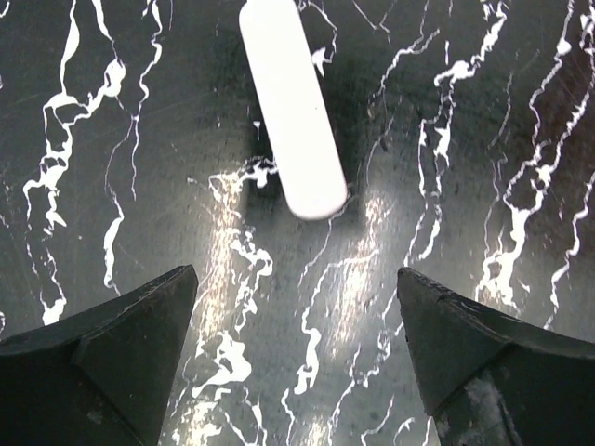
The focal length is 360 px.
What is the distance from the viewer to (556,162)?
212 mm

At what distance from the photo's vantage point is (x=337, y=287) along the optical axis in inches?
9.26

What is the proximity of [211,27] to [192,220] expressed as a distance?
0.11 m

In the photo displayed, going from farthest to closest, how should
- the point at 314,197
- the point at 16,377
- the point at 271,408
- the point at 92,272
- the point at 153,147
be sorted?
the point at 271,408
the point at 92,272
the point at 153,147
the point at 314,197
the point at 16,377

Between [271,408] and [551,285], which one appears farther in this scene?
[271,408]

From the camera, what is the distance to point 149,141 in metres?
0.21

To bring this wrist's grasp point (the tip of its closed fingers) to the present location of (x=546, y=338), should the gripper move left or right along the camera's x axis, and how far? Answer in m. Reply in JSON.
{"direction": "right", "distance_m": 0.054}

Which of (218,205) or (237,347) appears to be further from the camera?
(237,347)

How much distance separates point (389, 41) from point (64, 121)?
0.19 metres

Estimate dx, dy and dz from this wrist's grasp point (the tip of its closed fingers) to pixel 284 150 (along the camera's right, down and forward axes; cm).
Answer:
(-0.4, -5.2, 0.8)

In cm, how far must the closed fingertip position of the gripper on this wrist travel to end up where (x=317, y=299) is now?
9.4

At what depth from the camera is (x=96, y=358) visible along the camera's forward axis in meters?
0.08

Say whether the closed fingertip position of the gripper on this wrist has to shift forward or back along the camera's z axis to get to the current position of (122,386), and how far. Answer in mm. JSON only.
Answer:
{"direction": "back", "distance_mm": 62}

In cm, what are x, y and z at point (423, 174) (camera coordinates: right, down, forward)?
(7.4, -3.1, 21.6)

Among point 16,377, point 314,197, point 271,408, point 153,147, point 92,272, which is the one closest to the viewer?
point 16,377

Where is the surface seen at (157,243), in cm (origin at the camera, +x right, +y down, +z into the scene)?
(-9.0, 1.1, 23.0)

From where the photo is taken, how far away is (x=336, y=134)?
0.21 meters

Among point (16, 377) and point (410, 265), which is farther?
point (410, 265)

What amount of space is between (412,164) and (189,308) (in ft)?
0.49

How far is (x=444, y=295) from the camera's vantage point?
107 mm

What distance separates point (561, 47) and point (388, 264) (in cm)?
15.4

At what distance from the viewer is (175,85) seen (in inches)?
8.07

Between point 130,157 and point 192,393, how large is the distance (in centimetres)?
16.9

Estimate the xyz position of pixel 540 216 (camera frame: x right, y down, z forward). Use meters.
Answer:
(0.149, -0.006, 0.221)

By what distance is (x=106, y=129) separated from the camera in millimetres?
212

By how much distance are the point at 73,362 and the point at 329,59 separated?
18.7cm

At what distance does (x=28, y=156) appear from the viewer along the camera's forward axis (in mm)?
217
